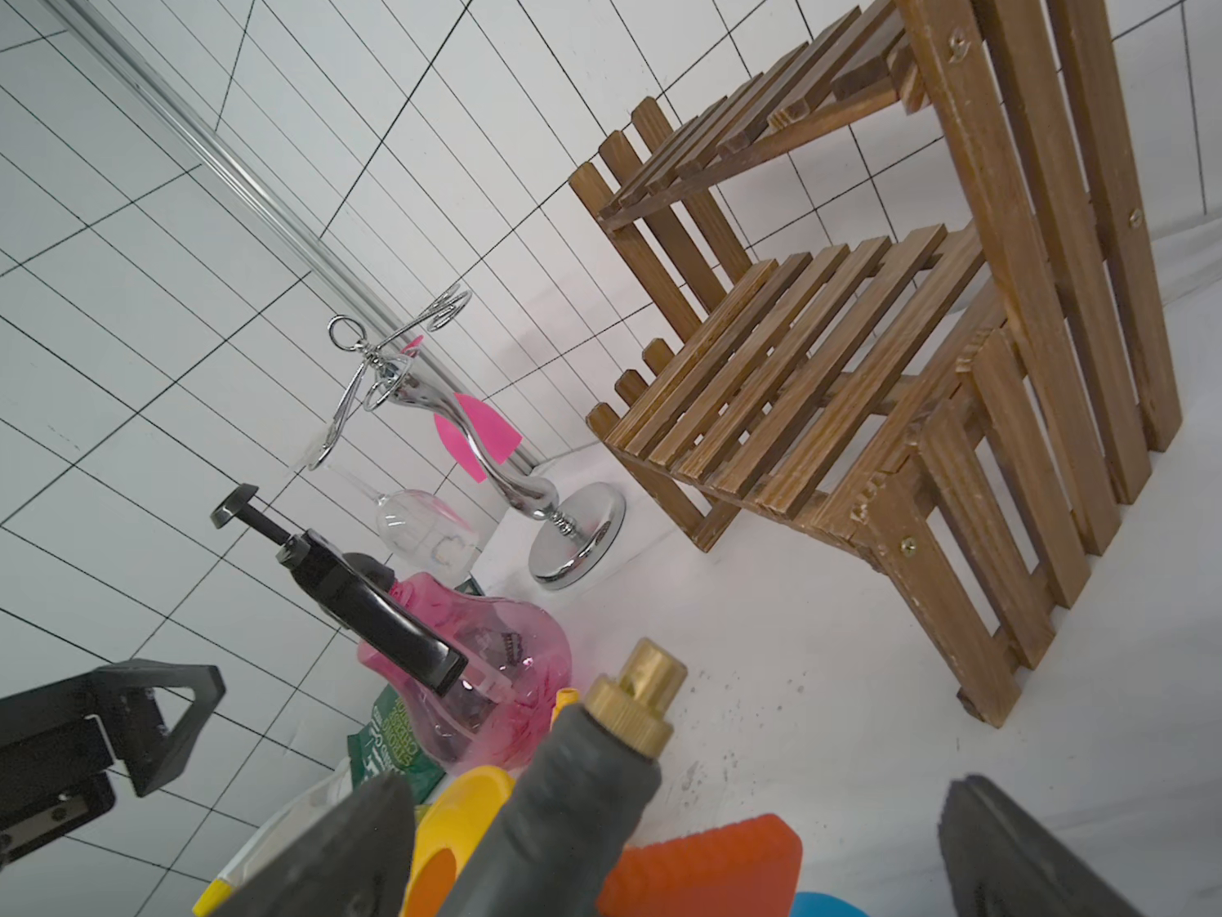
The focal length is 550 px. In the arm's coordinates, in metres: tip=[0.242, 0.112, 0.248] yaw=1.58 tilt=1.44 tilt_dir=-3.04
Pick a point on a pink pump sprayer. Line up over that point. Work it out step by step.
Pink pump sprayer: pixel (502, 672)
Spot straight below the gripper: below the image
Offset right in the image ≈ -0.303 m
Offset up in the image ≈ 0.256 m
Image right, in the arm's axes = (cos(yaw), sin(yaw)) = (cos(1.58), sin(1.58)) = (-0.009, 1.000)
Image up, in the arm's axes = (-sin(yaw), cos(yaw)) = (-1.000, -0.009)
Move = offset right × image right + offset up × image up = -0.303 × (-0.009, 1.000) + 0.256 × (-1.000, -0.009) = (-0.253, -0.305) m
New position = tip + move = (0.242, 0.112) + (-0.253, -0.305) = (-0.011, -0.193) m
Distance to move = √((-0.253)² + (-0.305)²) = 0.396 m
Already lined up (within 0.02 m)? 0.396 ≥ 0.02, so no
